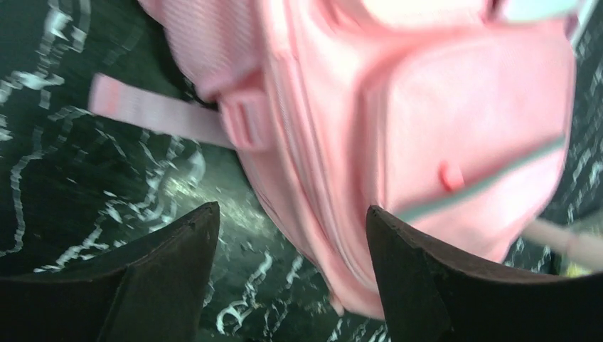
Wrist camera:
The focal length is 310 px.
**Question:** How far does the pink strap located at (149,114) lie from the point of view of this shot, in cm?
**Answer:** 22.5 cm

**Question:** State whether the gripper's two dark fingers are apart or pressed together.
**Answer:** Apart

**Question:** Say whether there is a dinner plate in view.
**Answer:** No, there is no dinner plate in view.

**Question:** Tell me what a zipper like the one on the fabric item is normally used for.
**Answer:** It is used to open and close a fabric item such as a bag or a garment.

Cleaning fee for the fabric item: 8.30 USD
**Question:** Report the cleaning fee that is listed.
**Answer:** The listed cleaning fee is 8.30 USD.

